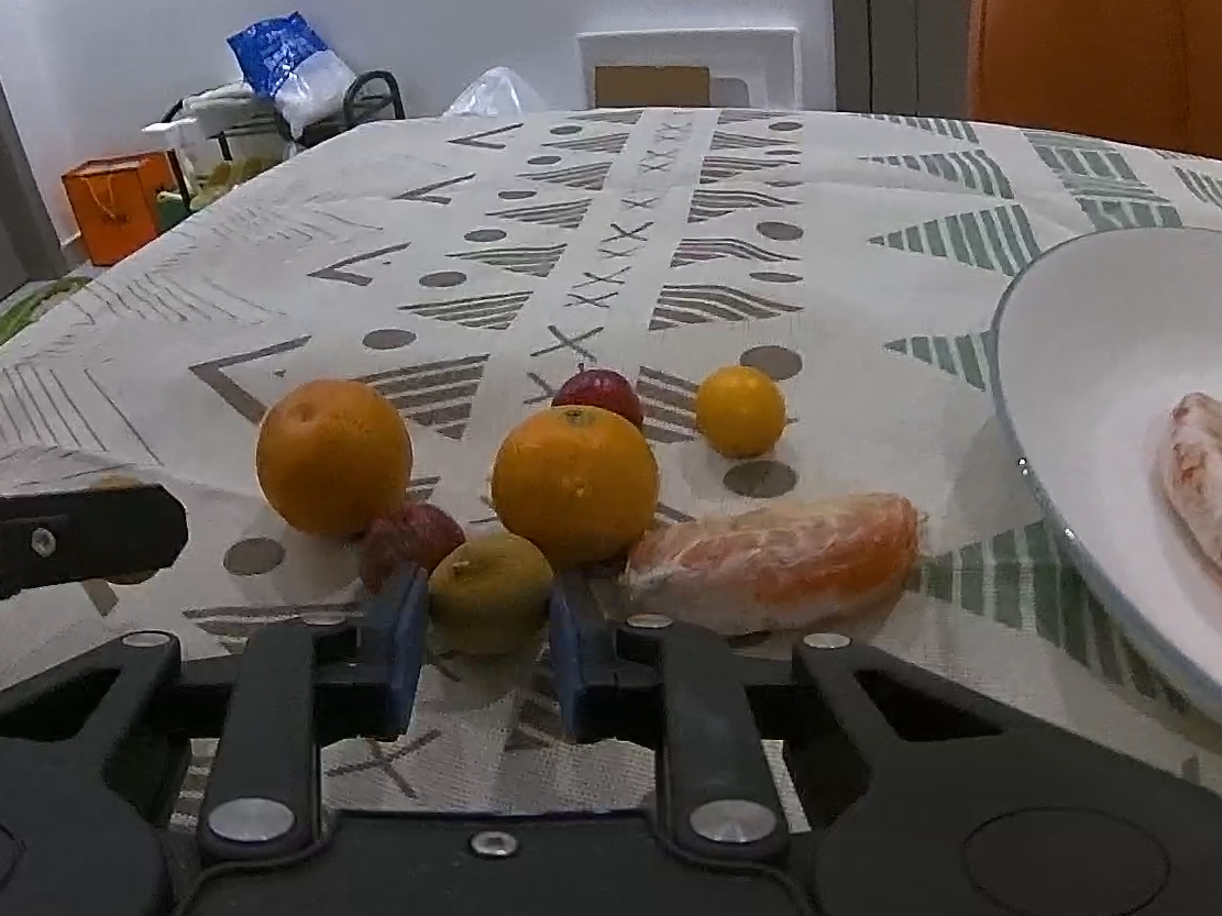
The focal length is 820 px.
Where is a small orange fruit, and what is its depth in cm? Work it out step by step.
Location: (333, 448)
Edge pixels: (334, 381), (334, 537)
Size in pixels = 537 - 381 = 156 px
Physical size ≈ 4.0 cm
Depth = focal length · physical size / size in pixels = 820 · 4.0 / 156 = 21.0 cm
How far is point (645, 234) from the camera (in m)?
0.33
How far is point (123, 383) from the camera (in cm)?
29.9
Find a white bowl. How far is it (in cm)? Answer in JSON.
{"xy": [1133, 319], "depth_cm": 18.9}
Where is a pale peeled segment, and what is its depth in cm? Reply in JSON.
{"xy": [791, 562], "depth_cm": 15.5}
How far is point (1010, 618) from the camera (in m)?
0.15
